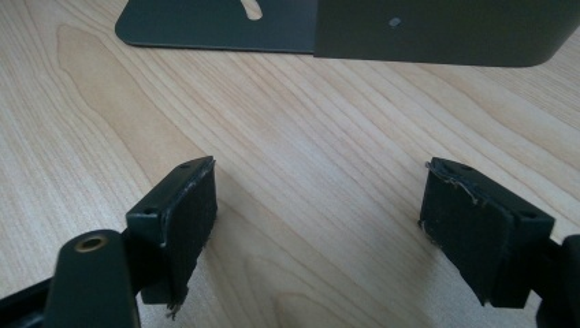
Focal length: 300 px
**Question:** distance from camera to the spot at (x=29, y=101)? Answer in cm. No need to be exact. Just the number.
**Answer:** 13

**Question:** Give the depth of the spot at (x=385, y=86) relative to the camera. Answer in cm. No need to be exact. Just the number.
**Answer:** 13

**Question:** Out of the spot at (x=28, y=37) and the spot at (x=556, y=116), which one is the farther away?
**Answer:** spot at (x=28, y=37)

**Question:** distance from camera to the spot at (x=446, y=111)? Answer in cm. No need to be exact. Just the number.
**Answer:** 13

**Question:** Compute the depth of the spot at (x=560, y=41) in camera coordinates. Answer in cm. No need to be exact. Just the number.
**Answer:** 13

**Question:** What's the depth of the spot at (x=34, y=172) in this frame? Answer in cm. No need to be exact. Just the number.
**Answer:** 11

